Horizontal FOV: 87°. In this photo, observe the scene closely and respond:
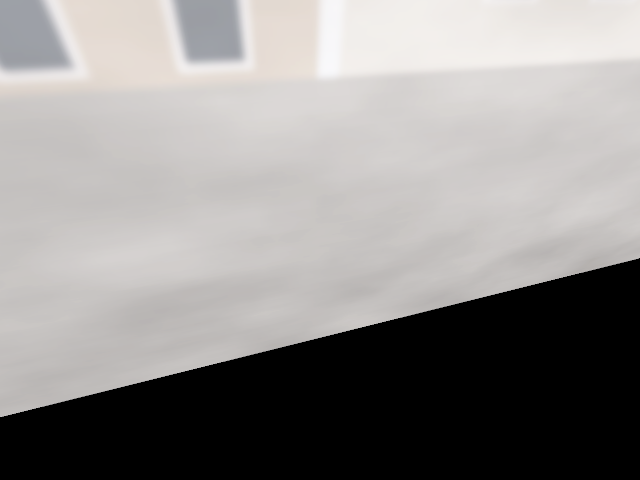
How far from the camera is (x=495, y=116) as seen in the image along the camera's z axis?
121.3cm

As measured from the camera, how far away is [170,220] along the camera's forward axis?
1.118m

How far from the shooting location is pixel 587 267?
94.12 inches

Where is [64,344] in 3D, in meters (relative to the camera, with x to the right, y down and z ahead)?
(-1.051, 0.430, 1.380)

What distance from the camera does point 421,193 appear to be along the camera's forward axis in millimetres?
1377

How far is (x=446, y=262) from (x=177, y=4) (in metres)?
1.586

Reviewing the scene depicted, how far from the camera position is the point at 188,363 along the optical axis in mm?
1747

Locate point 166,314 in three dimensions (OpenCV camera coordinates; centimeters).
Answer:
(-65.6, 31.9, 143.5)

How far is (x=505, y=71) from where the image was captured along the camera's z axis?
1.097m

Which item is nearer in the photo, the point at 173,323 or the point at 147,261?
the point at 147,261

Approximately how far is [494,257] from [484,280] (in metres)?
0.220

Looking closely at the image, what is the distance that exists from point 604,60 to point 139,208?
1.663 m

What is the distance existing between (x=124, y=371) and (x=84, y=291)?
61.9cm

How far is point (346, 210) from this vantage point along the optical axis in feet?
4.332

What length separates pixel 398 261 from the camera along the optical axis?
1.663 metres

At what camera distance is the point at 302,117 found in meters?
1.004

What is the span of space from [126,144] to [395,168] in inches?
34.34

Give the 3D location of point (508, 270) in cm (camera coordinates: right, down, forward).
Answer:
(116.3, 18.8, 207.0)

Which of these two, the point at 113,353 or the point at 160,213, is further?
the point at 113,353

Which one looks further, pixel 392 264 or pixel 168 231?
pixel 392 264

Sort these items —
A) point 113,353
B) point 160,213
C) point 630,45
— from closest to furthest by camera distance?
1. point 160,213
2. point 630,45
3. point 113,353

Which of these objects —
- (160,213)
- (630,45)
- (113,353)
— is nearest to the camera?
(160,213)

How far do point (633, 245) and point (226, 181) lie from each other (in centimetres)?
282.2
